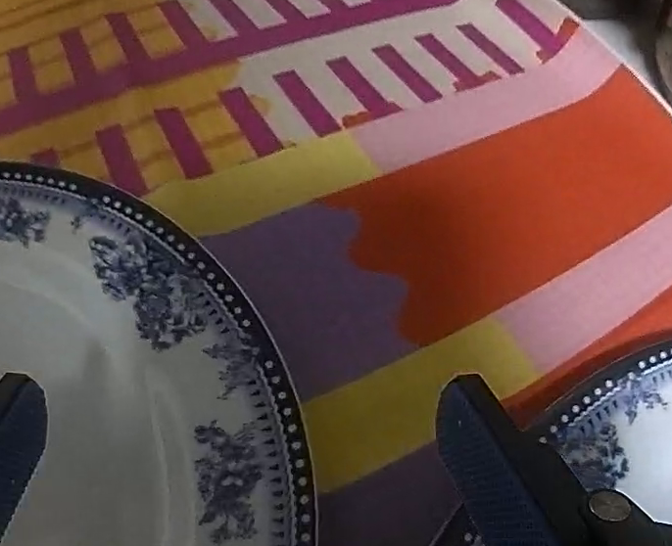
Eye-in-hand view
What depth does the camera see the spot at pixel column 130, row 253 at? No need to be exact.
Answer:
6 inches
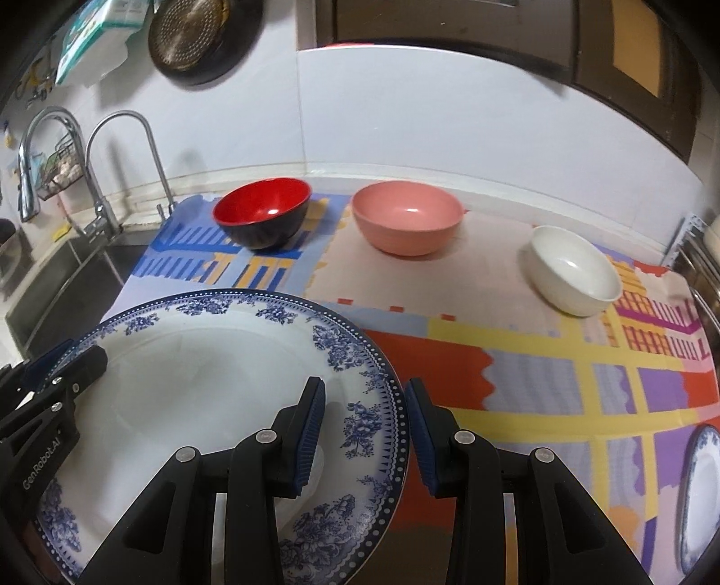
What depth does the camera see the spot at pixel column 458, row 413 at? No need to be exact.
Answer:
7 inches
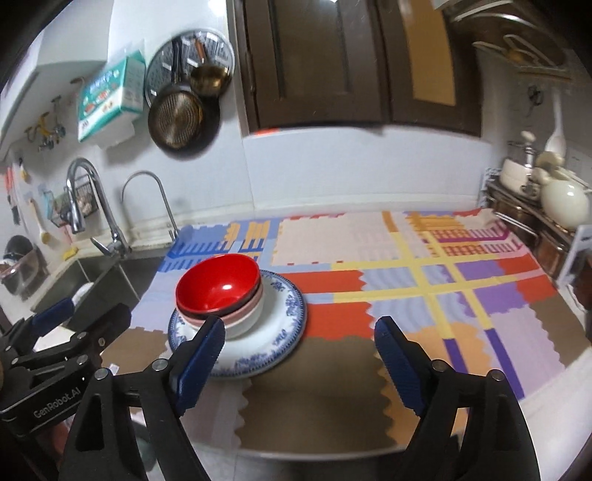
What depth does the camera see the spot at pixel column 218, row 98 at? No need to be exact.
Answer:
17 inches
